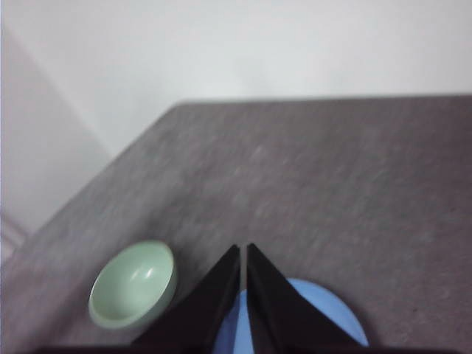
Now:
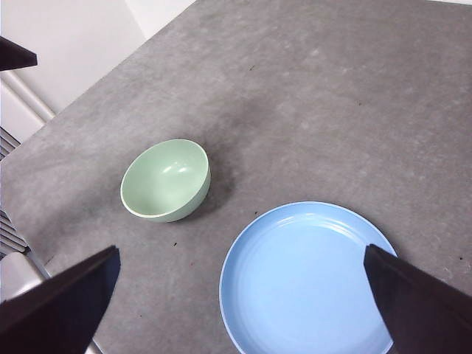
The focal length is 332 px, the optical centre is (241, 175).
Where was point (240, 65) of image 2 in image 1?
[197, 169]
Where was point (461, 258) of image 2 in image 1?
[415, 310]
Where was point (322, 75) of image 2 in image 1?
[268, 167]
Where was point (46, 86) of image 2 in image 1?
[14, 216]
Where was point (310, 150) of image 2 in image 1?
[267, 233]
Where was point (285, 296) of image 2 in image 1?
out of view
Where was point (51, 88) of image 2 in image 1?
[19, 217]
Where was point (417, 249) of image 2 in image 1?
[375, 308]
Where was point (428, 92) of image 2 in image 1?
[355, 168]
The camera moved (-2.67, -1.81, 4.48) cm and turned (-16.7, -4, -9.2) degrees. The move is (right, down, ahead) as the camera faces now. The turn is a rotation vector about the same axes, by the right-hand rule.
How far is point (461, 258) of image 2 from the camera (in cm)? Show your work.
Same point in image 1: (415, 310)
Lens distortion: small
With the camera's turn undone = (415, 310) rotated by (16.7, 4, 9.2) degrees = (414, 236)
Parallax in x = 414 - 461 = -47 px
Pixels from centre = 414 - 241 = 173 px
Depth = (focal length * move right - pixels from centre * move ahead) / parallax = (332 * (-2.67) - 173 * 4.48) / (-47) = (-886.44 - 775.04) / (-47) = -1661.48 / (-47) = 35.4 cm
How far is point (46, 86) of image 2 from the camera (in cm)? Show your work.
Same point in image 1: (14, 216)
Lens distortion: small
With the camera's turn undone = (14, 216) rotated by (16.7, 4, 9.2) degrees = (46, 85)
Parallax in y = 85 - 86 = -1 px, too small to triangulate
Estimated depth ≈ 130.4 cm
